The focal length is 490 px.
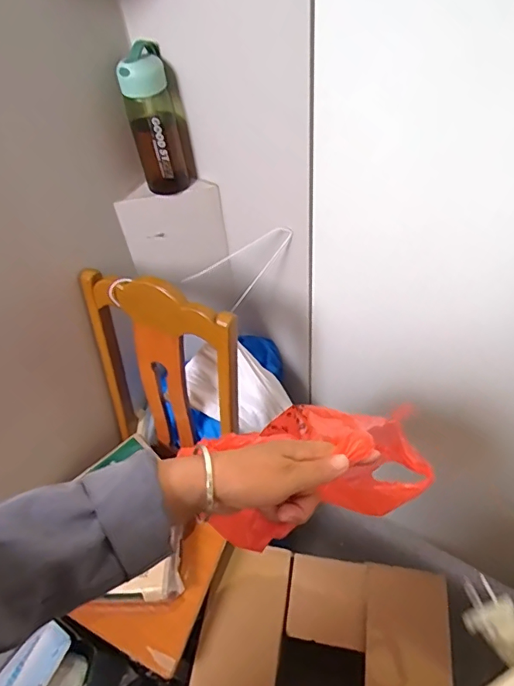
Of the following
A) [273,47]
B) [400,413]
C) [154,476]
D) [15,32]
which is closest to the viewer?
[154,476]

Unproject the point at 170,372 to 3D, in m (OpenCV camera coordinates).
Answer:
(-0.145, 0.050, 0.824)

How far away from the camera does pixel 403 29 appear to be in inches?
22.38

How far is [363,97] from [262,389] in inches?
20.53

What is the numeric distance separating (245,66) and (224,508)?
0.594 metres

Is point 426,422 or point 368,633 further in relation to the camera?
point 426,422

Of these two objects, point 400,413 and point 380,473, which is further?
point 400,413

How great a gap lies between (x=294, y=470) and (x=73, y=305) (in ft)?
1.968

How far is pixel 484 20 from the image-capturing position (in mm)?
573

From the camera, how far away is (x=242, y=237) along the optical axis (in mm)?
854

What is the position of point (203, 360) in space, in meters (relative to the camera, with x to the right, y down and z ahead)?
(-0.097, 0.032, 0.899)

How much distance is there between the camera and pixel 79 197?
28.72 inches

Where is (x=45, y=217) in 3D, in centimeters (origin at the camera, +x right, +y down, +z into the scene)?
(-29.7, -17.5, 69.0)

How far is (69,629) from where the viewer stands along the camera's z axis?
0.971 m

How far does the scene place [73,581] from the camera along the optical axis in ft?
1.138

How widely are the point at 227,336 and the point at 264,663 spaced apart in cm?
64.6

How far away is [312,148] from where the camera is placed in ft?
2.109

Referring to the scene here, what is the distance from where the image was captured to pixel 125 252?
34.74 inches

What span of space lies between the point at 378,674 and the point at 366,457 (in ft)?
2.225

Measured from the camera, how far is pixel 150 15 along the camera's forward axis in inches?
24.73

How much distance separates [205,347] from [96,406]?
250mm

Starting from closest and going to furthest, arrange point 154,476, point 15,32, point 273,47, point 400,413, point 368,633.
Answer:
point 154,476 < point 15,32 < point 273,47 < point 368,633 < point 400,413

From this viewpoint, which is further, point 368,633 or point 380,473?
point 368,633
